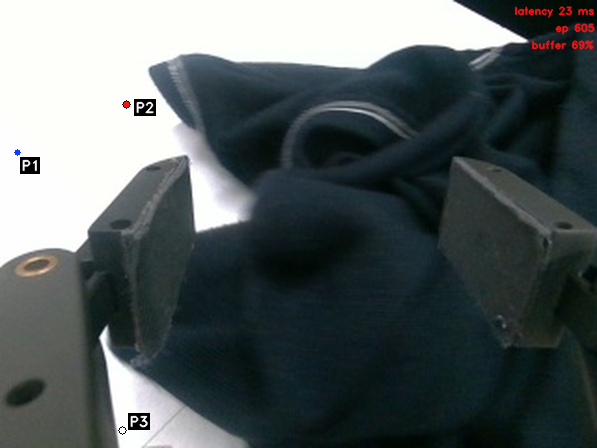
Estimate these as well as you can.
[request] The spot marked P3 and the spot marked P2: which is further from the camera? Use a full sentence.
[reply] Out of the spot marked P3 and the spot marked P2, the one further from the camera is the spot marked P2.
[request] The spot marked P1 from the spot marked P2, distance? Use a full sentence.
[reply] The straight-line distance between the spot marked P1 and the spot marked P2 is 7.6 cm.
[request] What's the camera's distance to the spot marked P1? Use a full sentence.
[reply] The distance from the camera to the spot marked P1 is 24.5 cm.
